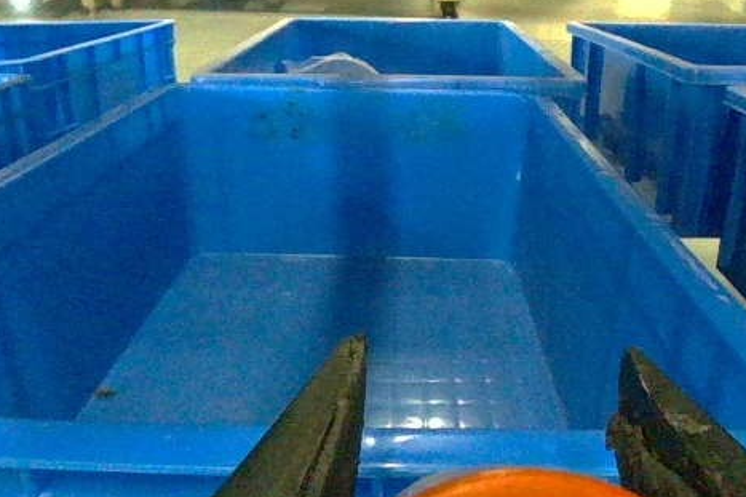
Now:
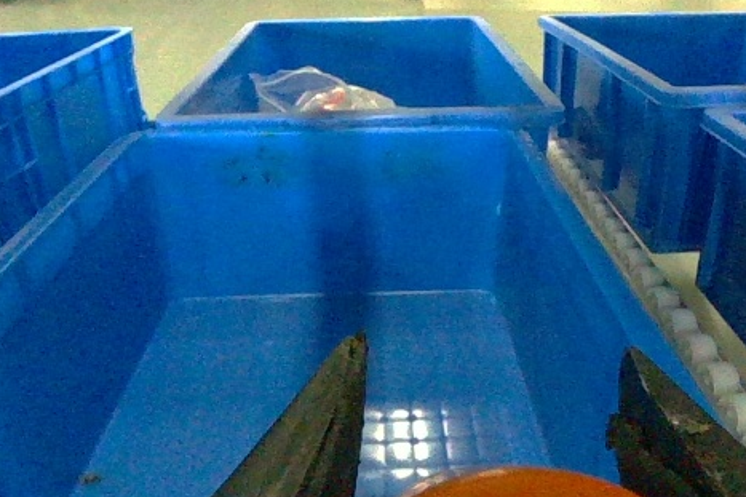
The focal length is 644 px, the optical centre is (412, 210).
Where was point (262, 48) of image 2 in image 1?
[297, 42]
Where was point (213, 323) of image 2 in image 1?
[233, 275]
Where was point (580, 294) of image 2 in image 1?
[594, 218]
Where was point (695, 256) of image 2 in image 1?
[715, 240]
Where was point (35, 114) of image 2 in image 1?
[79, 82]
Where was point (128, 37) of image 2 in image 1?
[170, 28]
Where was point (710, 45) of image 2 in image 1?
[738, 55]
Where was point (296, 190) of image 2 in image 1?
[321, 148]
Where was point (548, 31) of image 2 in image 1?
[576, 34]
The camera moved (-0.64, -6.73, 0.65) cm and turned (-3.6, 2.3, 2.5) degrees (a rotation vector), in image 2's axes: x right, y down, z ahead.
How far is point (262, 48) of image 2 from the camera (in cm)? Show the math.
Same point in image 1: (297, 42)
Lens distortion: small
Without the rotation = (297, 42) rotated by (3.6, -2.3, -2.5) degrees = (259, 2)
Shift in y = 2 - 48 = -46 px
Pixels from centre = 2 - 210 = -208 px
Depth = (focal length * move down - pixels from centre * move ahead) / shift = (644 * (-6.73) - (-208) * 0.65) / (-46) = (-4334.12 - (-135.2)) / (-46) = -4198.92 / (-46) = 91.3 cm
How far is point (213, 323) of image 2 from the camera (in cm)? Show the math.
Same point in image 1: (233, 275)
Lens distortion: small
Without the rotation = (233, 275) rotated by (3.6, -2.3, -2.5) degrees = (208, 243)
Shift in y = 243 - 323 = -80 px
Pixels from centre = 243 - 210 = 33 px
Depth = (focal length * move down - pixels from centre * move ahead) / shift = (644 * (-6.73) - 33 * 0.65) / (-80) = (-4334.12 - 21.45) / (-80) = -4355.57 / (-80) = 54.4 cm
